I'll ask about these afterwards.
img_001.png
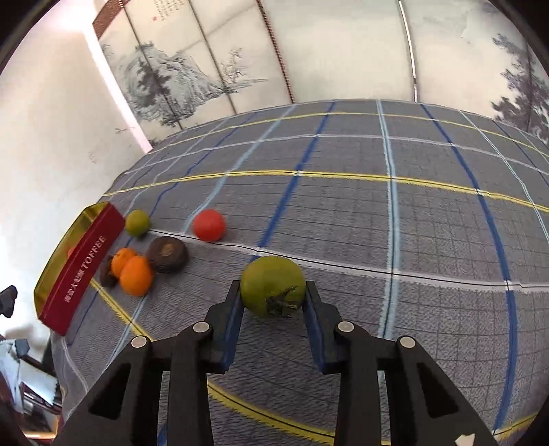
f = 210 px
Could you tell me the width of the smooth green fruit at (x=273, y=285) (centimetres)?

3.4

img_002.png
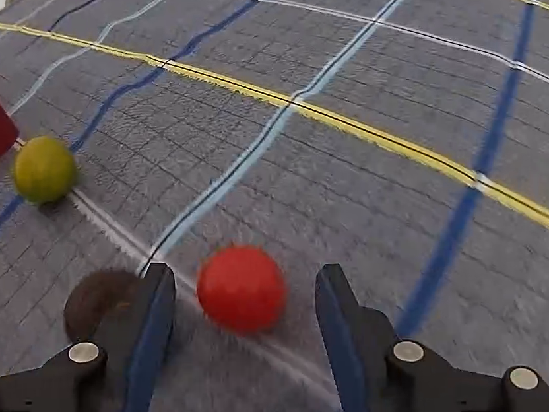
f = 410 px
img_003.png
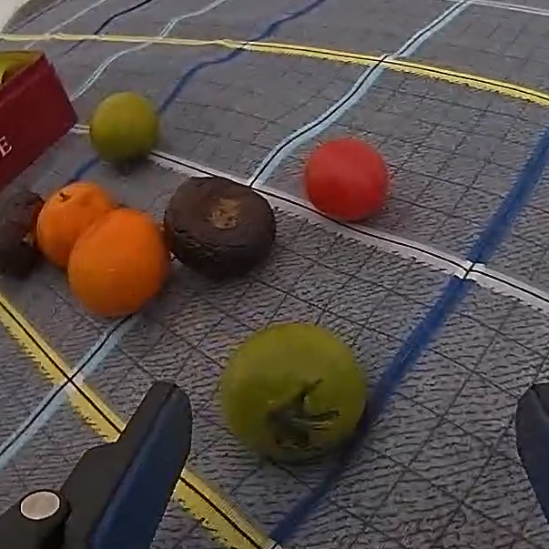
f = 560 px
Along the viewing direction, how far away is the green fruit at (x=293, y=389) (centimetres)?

12.8

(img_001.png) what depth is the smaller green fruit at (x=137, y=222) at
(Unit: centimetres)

22.7

